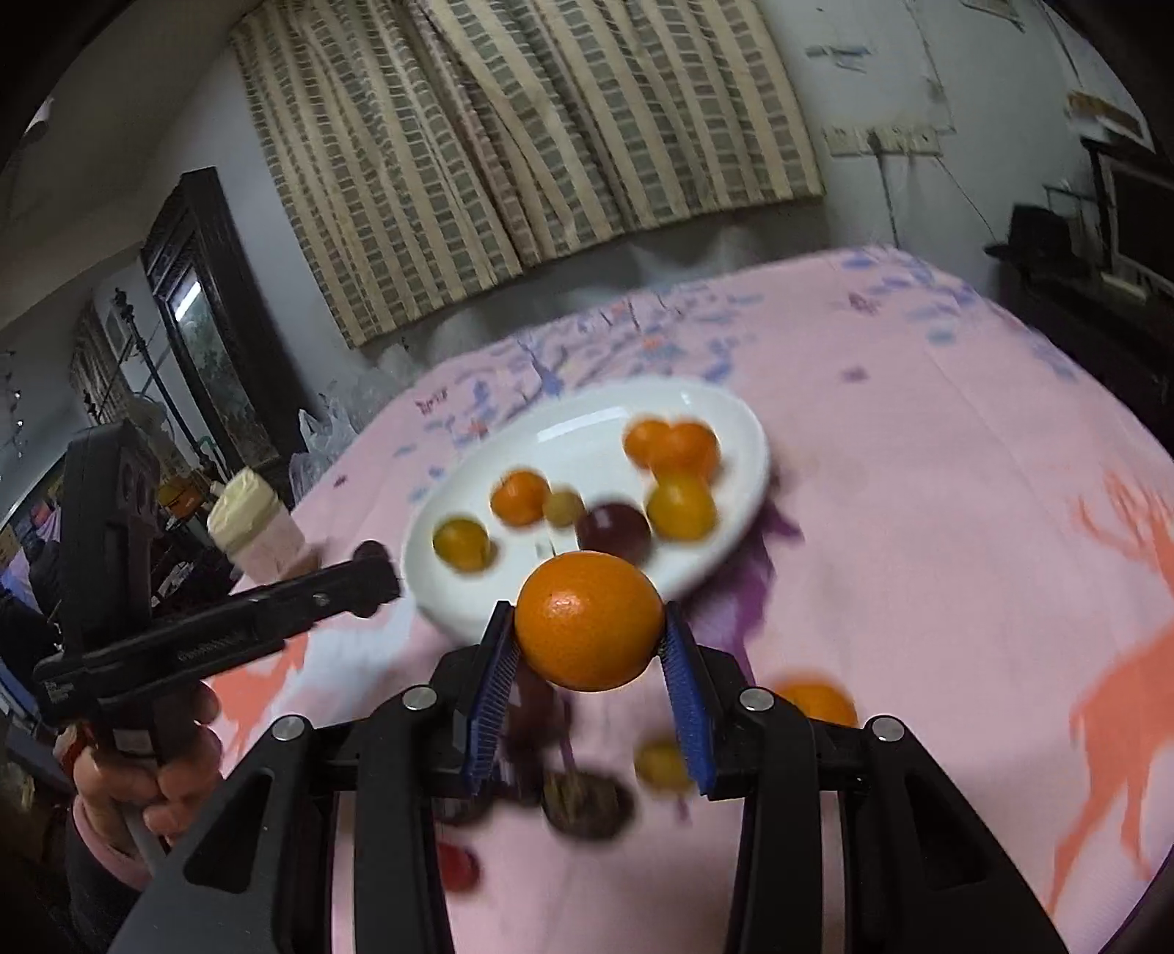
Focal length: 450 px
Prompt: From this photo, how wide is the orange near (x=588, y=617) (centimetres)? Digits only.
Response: 3.7

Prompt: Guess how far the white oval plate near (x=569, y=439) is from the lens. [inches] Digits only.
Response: 15.2

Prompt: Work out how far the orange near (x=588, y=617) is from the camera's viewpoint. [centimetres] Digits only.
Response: 10.5

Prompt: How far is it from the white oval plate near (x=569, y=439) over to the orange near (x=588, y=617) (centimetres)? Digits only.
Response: 29.2

